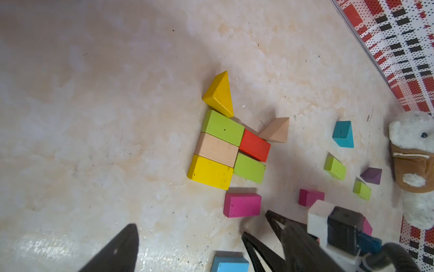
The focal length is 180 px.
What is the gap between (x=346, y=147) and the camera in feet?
1.516

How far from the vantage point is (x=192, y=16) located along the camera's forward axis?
9.49 inches

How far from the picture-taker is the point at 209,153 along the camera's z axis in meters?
0.245

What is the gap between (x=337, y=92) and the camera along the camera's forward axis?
43.4 centimetres

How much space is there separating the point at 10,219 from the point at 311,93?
18.22 inches

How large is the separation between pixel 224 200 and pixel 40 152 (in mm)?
219

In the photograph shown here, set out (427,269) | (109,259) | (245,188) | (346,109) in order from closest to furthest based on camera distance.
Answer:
(109,259), (245,188), (346,109), (427,269)

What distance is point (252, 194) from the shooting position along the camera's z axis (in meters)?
0.297

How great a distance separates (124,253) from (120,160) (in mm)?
139

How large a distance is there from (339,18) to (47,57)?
55.5cm

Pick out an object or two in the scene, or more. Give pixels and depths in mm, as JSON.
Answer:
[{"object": "wood wedge", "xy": [276, 130], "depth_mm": 291}]

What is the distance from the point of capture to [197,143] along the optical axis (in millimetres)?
248

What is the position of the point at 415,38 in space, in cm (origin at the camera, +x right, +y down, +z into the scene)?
(52.5, -24.2, 49.6)

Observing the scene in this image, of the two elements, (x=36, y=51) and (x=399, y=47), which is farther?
(x=399, y=47)

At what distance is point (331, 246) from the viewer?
7.97 inches

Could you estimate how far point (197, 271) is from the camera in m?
0.255

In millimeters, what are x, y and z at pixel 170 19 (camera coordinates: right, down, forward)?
(-58, -138, 225)

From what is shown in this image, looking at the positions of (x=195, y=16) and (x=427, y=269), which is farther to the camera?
(x=427, y=269)
